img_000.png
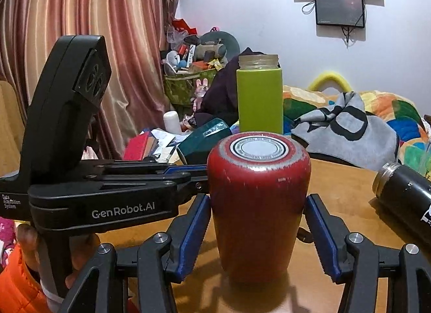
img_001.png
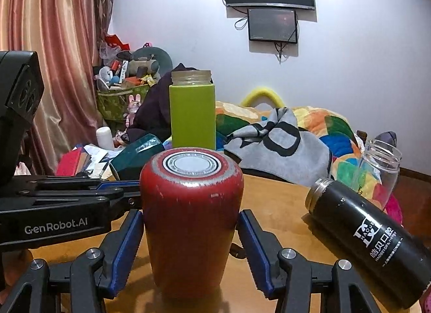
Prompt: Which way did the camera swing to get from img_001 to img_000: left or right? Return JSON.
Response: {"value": "left"}

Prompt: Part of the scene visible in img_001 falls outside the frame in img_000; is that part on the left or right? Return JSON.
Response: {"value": "right"}

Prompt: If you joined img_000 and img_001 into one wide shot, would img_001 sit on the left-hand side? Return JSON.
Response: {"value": "no"}

